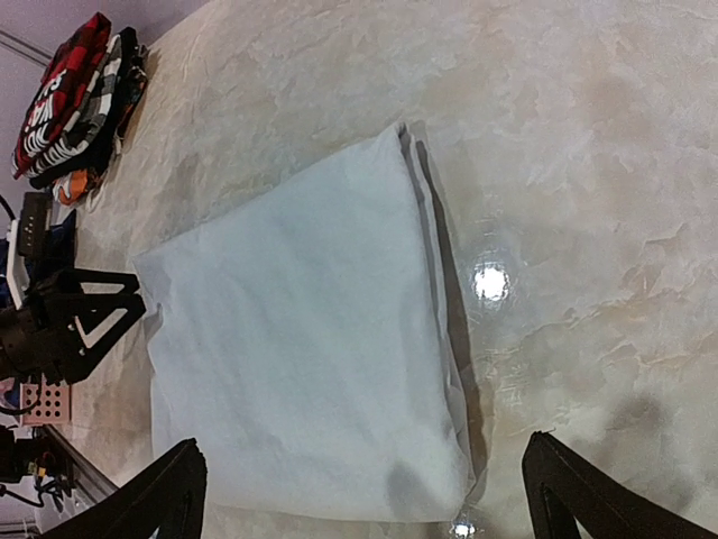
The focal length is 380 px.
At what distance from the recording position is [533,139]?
0.659 ft

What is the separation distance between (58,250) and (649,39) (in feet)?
2.466

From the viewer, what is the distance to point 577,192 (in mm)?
183

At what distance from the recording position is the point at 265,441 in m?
0.209

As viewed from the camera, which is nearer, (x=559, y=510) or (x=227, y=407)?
(x=559, y=510)

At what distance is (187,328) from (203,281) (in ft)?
0.123

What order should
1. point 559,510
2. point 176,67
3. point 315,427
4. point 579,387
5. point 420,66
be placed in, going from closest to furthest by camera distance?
1. point 559,510
2. point 579,387
3. point 315,427
4. point 420,66
5. point 176,67

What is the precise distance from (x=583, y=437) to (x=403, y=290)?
0.396 ft

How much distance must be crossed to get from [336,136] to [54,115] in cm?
41.7

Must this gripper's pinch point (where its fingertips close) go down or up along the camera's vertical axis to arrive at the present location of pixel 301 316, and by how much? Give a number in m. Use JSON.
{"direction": "up", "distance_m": 0.025}

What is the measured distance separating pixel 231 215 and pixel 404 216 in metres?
0.137

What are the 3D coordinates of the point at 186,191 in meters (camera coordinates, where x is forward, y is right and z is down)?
(0.357, -0.177, -0.078)

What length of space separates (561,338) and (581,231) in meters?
0.057

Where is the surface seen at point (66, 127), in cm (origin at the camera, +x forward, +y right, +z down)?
(39.0, -40.0, -19.1)

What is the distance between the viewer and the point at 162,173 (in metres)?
0.395

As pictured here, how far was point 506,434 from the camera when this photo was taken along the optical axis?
175mm

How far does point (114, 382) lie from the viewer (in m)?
0.363

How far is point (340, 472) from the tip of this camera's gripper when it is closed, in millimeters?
106

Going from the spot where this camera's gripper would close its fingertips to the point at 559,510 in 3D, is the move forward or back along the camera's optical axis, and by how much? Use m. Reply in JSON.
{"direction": "back", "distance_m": 0.017}

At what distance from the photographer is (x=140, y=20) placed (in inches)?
21.09

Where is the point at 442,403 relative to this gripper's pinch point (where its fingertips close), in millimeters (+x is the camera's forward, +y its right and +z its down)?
(72, 36, 9)

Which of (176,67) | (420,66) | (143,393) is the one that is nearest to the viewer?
(420,66)

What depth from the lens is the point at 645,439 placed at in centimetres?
13.9

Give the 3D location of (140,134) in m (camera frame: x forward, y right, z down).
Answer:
(0.461, -0.313, -0.190)

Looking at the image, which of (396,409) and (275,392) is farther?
(275,392)

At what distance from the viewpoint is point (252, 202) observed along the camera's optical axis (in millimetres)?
261

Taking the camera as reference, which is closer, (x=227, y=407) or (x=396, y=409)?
(x=396, y=409)
